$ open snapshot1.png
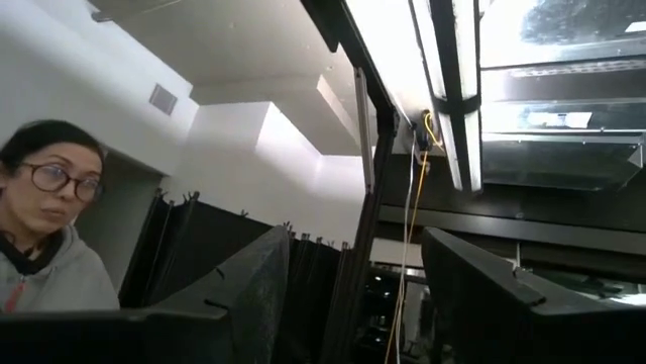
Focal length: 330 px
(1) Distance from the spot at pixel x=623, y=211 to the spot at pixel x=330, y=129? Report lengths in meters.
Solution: 3.25
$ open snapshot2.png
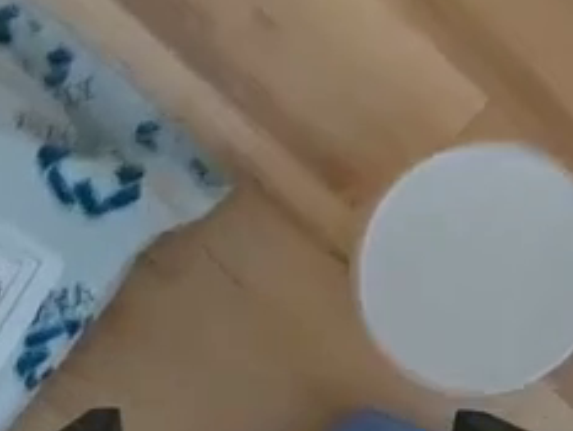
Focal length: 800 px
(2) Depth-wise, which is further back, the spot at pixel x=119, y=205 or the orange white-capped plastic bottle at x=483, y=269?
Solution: spot at pixel x=119, y=205
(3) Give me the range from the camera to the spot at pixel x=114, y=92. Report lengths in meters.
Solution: 0.21
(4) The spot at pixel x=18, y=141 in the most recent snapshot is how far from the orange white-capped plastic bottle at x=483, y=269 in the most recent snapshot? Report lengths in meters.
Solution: 0.10
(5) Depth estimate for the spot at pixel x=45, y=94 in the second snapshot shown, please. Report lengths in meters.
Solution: 0.18
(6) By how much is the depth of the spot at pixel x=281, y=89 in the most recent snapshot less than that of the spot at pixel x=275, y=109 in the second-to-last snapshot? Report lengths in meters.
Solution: 3.36
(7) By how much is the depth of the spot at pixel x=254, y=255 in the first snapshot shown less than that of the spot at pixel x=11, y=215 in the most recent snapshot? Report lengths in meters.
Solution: 0.09
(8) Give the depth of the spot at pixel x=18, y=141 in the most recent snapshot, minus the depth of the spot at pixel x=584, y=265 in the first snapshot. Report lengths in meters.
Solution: -3.27
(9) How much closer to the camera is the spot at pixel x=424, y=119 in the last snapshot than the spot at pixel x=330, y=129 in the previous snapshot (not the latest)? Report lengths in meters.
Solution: 3.43
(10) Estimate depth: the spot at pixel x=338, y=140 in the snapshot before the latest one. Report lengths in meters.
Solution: 3.80
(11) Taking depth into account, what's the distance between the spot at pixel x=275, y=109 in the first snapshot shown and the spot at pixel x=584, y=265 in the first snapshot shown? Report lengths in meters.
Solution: 3.71
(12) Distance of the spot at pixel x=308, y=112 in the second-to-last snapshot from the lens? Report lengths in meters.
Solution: 3.46
